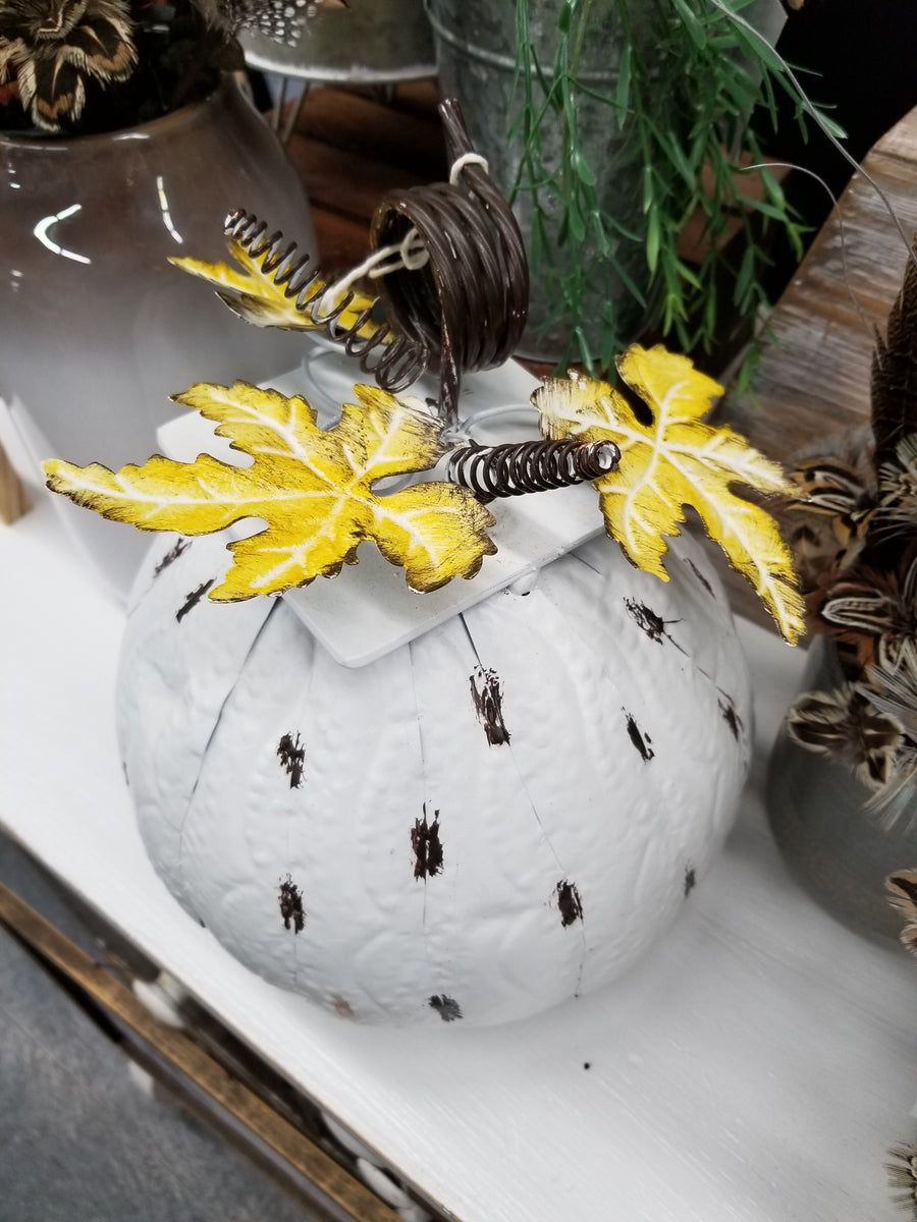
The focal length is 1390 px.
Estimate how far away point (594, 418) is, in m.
0.44
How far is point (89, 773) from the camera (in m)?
0.60
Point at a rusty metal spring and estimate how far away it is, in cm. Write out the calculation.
Location: (310, 295)
Endpoints: (226, 218), (415, 381)
Size in the image = sqrt((415 - 226)^2 + (381 - 218)^2) = 250 px
True size ≈ 8.1 cm
Depth = focal length * true size / size in the image = 1390 * 8.1 / 250 = 45.0 cm
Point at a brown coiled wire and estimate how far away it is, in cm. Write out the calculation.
Location: (454, 270)
Endpoints: (445, 102), (454, 420)
Size in the image = sqrt((454 - 445)^2 + (420 - 102)^2) = 318 px
True size ≈ 9.7 cm
Depth = focal length * true size / size in the image = 1390 * 9.7 / 318 = 42.4 cm
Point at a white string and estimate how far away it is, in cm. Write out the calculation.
Location: (393, 252)
Endpoints: (316, 320), (485, 161)
Size in the image = sqrt((485 - 316)^2 + (320 - 161)^2) = 232 px
True size ≈ 7.5 cm
Depth = focal length * true size / size in the image = 1390 * 7.5 / 232 = 44.9 cm
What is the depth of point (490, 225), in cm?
42.0
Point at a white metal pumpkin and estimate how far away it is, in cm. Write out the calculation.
Location: (436, 782)
Endpoints: (133, 792), (745, 768)
Size in the image = sqrt((745 - 133)^2 + (792 - 768)^2) = 612 px
True size ≈ 19.1 cm
Depth = focal length * true size / size in the image = 1390 * 19.1 / 612 = 43.4 cm
